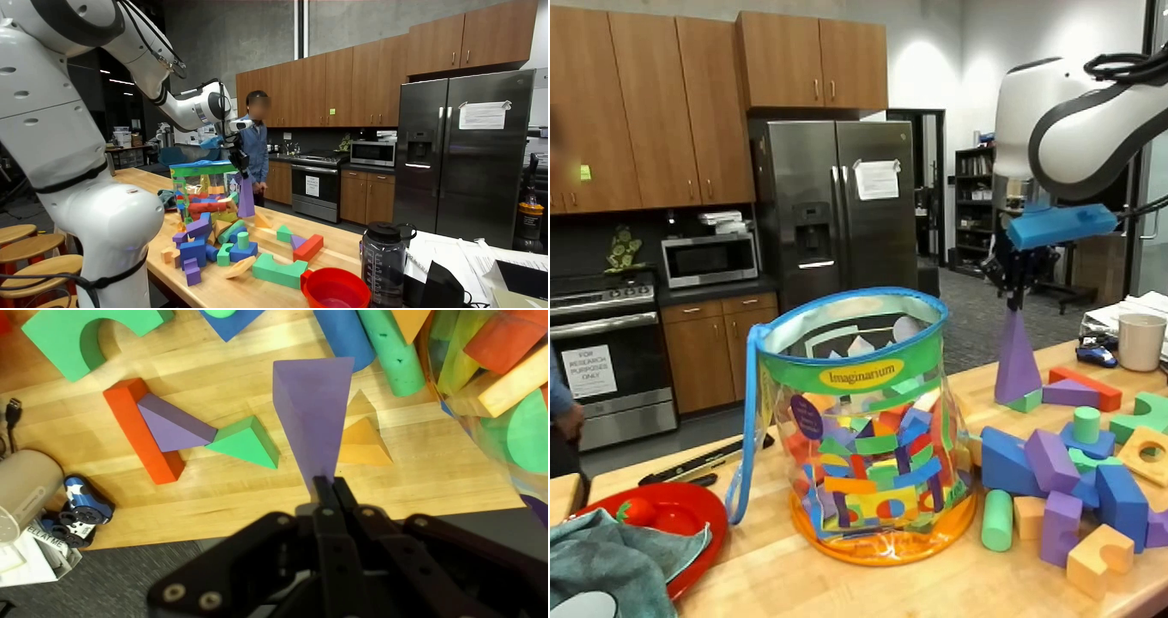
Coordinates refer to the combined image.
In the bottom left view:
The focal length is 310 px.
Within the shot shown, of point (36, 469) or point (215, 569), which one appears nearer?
point (215, 569)

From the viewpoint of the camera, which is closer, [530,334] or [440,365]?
[530,334]

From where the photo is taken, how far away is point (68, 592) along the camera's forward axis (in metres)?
2.61

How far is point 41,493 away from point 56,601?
298.8 centimetres

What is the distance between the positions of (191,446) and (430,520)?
34.5cm

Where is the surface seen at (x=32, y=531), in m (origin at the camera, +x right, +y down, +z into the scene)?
(-0.398, 0.112, 0.517)

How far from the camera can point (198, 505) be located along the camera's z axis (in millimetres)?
530

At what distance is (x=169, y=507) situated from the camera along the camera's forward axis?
0.54 metres

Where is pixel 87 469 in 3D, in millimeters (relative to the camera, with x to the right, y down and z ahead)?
(-301, 8, 506)

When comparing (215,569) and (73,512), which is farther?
(73,512)

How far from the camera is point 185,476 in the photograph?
1.625ft

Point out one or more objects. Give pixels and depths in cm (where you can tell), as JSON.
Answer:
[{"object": "orange triangle block", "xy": [366, 442], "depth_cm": 36.6}, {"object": "tall purple wedge block", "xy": [312, 408]}, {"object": "purple triangle block", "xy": [175, 425], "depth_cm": 40.0}, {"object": "green triangle block", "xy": [243, 443], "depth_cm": 40.7}, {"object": "red bar", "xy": [141, 429], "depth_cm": 40.9}]

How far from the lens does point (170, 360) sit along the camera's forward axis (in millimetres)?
391

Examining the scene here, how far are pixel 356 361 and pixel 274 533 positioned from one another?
27.6cm

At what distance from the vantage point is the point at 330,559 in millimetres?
91

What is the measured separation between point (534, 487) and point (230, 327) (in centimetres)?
32.4

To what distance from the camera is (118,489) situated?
525 millimetres

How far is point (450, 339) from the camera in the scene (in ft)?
1.06
